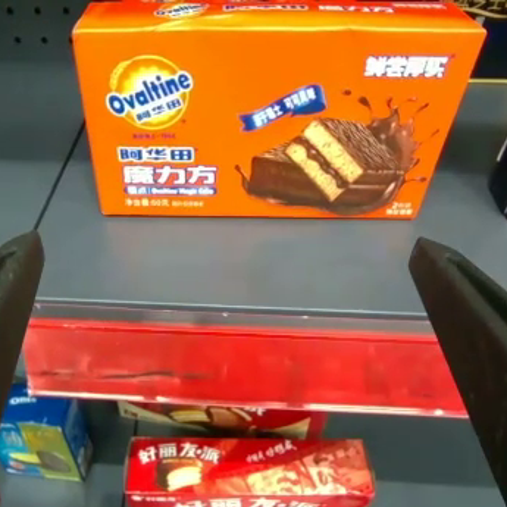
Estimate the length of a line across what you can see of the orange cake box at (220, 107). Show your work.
Real span ~ 18.1 cm
Edge pixels: (85, 106), (456, 110)
Span in pixels = sqrt((456 - 85)**2 + (110 - 106)**2) = 371 px
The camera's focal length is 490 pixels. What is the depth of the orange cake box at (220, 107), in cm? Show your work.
Depth = focal length * real span / span in pixels = 490 * 18.1 / 371 = 23.9 cm
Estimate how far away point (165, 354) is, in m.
0.23
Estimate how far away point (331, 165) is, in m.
0.26
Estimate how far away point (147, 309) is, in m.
0.23
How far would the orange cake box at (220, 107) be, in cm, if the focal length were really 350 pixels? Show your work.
Depth = focal length * real span / span in pixels = 350 * 18.1 / 371 = 17.1 cm
